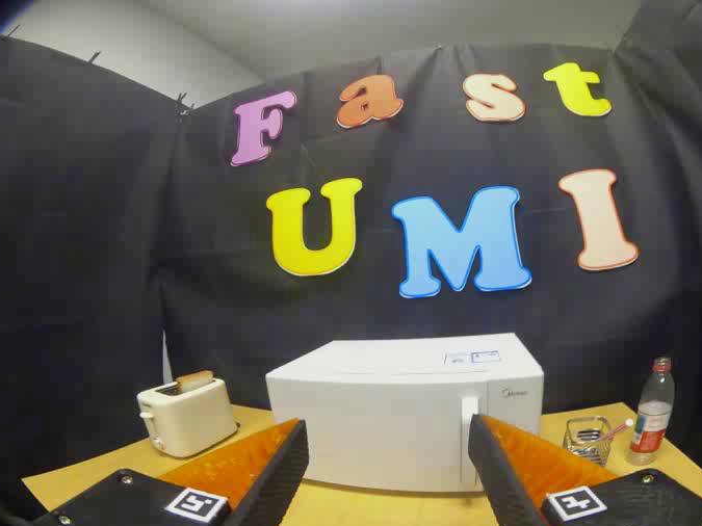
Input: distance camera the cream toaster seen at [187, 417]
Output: 56.6 centimeters
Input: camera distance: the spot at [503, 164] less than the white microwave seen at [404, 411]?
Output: no
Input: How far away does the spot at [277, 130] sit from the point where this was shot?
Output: 111.7 centimeters
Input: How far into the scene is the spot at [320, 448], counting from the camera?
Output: 44.0 centimeters
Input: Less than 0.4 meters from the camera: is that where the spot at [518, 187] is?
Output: no
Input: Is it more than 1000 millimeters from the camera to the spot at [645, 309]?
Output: no
